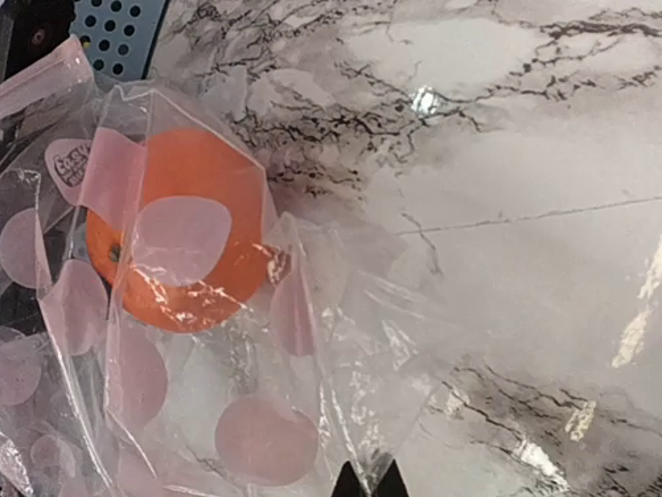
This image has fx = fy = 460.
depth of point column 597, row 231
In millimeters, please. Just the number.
97
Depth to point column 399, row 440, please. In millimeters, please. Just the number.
136
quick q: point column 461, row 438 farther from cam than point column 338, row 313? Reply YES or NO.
NO
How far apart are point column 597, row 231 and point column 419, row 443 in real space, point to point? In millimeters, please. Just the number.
83
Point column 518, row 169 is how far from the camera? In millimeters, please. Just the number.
113
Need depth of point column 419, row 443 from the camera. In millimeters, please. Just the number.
132
